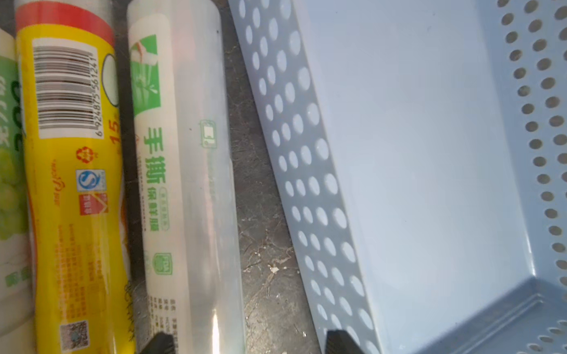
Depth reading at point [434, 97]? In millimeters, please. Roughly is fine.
About 252mm.
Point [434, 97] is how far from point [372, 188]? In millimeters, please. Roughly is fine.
About 96mm.
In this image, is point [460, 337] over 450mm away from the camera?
Nope.
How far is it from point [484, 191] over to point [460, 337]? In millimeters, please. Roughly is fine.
About 118mm.
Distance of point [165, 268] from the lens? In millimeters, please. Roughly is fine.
About 117mm.
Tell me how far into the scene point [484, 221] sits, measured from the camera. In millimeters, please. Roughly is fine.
About 264mm.
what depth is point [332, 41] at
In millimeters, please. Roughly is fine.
About 214mm.
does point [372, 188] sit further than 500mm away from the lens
Nope.
